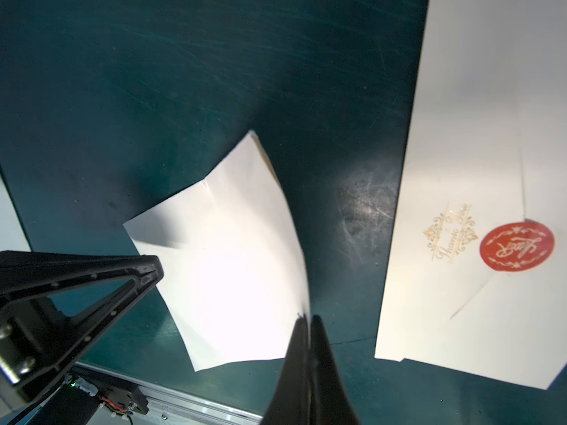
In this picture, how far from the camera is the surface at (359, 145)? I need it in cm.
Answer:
roughly 11 cm
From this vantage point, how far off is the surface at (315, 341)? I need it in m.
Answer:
roughly 0.08 m
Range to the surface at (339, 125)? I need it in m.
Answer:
roughly 0.11 m
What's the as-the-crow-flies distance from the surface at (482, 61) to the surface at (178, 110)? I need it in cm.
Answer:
roughly 14 cm
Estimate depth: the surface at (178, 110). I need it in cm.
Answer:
roughly 14 cm
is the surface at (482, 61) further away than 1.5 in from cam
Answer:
yes
